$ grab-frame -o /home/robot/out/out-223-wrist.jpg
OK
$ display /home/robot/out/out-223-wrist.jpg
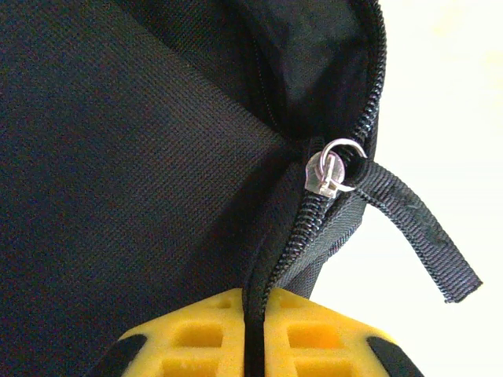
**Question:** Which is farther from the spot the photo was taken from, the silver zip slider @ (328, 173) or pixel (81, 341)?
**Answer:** Pixel (81, 341), I'd say.

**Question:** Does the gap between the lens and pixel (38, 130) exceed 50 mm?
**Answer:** yes

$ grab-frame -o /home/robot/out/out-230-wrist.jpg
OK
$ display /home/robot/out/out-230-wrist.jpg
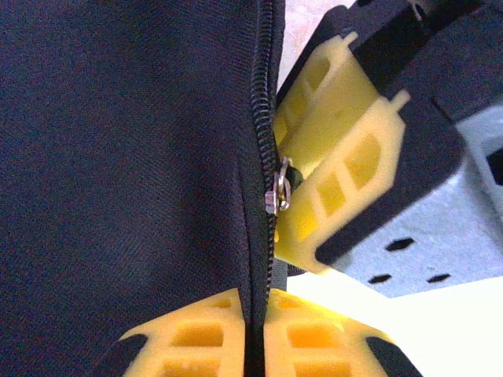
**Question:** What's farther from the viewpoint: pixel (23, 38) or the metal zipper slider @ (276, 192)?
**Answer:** It would be pixel (23, 38).

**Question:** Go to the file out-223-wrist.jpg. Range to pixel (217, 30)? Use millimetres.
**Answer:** Roughly 128 mm.

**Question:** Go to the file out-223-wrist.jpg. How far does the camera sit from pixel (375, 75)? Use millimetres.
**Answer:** Estimated at 83 mm.

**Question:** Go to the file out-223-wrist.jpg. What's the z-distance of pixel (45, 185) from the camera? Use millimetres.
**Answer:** It's about 103 mm away.

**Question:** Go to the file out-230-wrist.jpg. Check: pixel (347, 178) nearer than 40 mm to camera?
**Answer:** no

